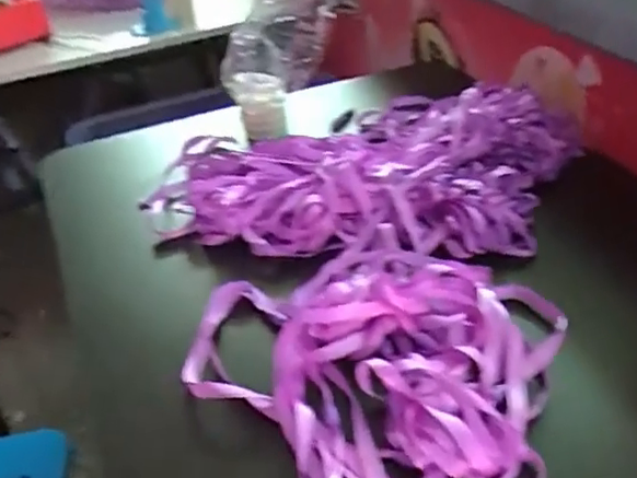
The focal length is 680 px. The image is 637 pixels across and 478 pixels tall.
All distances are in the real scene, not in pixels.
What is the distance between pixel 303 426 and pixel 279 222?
0.679ft

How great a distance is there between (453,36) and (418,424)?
660 mm

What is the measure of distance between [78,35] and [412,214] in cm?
104.0

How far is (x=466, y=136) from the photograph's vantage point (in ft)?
2.049

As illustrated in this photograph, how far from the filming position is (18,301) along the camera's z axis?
6.020 ft

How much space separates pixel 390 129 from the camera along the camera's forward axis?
0.716m

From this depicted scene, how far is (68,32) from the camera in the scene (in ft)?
4.637

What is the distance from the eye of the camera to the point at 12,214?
1903 millimetres

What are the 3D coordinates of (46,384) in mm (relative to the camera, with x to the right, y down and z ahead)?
(-641, 345, 1732)

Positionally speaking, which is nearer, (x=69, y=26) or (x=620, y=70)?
(x=620, y=70)

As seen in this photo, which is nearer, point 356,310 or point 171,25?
point 356,310

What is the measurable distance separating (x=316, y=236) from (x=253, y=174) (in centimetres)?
10.7

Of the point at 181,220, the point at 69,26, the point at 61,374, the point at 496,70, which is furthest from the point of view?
the point at 61,374

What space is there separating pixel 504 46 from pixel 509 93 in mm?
177

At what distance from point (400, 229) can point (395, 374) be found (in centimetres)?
18.4

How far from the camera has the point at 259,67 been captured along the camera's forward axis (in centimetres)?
75.2

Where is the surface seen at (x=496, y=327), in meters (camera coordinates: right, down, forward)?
(0.117, 0.058, 0.437)

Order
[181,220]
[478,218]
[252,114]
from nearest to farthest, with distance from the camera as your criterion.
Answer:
[478,218] < [181,220] < [252,114]

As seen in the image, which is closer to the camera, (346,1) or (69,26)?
(346,1)

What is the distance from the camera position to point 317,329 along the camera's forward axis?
0.458 m

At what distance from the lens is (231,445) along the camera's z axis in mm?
425

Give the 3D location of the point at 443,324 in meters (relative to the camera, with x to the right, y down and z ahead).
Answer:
(0.085, 0.058, 0.455)

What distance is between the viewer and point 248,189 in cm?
62.8
